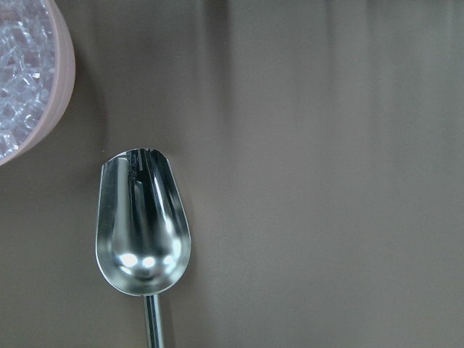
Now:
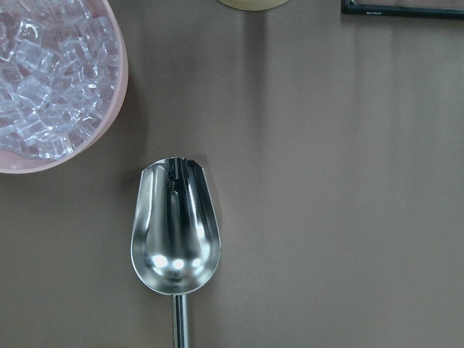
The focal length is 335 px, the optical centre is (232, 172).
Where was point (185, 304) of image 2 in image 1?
[157, 305]
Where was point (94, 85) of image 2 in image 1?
[38, 75]
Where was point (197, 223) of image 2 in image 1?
[166, 218]
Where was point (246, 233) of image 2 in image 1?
[220, 225]
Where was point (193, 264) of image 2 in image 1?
[165, 262]
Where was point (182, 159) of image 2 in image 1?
[146, 150]
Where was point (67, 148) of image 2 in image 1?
[14, 146]
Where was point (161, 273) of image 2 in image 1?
[130, 273]
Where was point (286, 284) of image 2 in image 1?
[266, 275]
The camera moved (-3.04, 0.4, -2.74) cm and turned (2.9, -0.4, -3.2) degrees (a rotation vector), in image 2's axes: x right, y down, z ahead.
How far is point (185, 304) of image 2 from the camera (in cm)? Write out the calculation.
Same point in image 1: (157, 305)
Lens distortion: small
With the camera's turn undone = (157, 305) rotated by (-2.9, 0.4, 3.2) degrees = (150, 320)
Shift in x = 150 − 185 = -35 px
Pixels from centre = 150 − 232 = -82 px
Depth = (focal length × move right − pixels from centre × move ahead) / shift = (335 × (-3.04) − (-82) × (-2.74)) / (-35) = (-1018.4 − 224.68) / (-35) = -1243.08 / (-35) = 35.5 cm
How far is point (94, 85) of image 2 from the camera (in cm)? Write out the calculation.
Same point in image 1: (38, 75)
Lens distortion: small
With the camera's turn undone = (38, 75) rotated by (-2.9, 0.4, 3.2) degrees = (49, 83)
Shift in x = 49 − 94 = -45 px
Pixels from centre = 49 − 232 = -183 px
Depth = (focal length × move right − pixels from centre × move ahead) / shift = (335 × (-3.04) − (-183) × (-2.74)) / (-45) = (-1018.4 − 501.42) / (-45) = -1519.82 / (-45) = 33.8 cm
